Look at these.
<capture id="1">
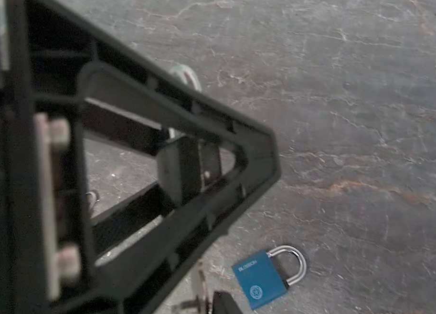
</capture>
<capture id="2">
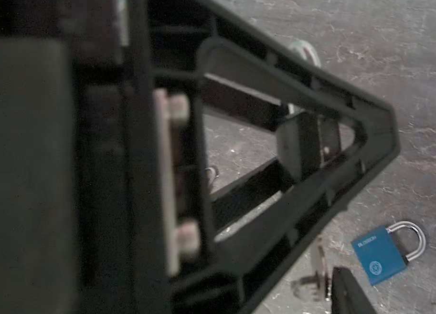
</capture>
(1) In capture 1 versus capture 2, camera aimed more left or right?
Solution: Right
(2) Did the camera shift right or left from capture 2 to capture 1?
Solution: Right
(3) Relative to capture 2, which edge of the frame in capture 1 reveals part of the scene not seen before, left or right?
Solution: Right
